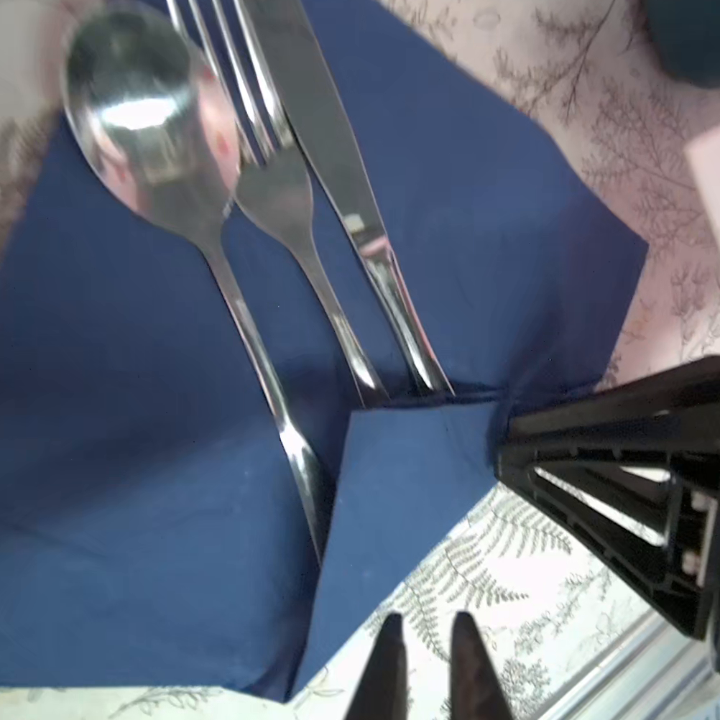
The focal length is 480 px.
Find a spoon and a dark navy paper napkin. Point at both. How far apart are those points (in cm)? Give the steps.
Spoon: pixel (146, 102), depth ≈ 11.2 cm
Dark navy paper napkin: pixel (99, 551), depth ≈ 13.0 cm
Gap across the image ≈ 10.7 cm
Depth gap = 13.0 - 11.2 = 1.8 cm
Distance = sqrt(gap across the image^2 + depth gap^2) = sqrt(10.7^2 + 1.8^2) = 10.9 cm
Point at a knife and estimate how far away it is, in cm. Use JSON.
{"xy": [290, 63], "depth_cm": 13.4}
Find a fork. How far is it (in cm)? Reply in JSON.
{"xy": [276, 186], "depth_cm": 13.7}
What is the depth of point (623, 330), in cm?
22.1
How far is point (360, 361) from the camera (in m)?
0.157
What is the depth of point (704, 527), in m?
0.138
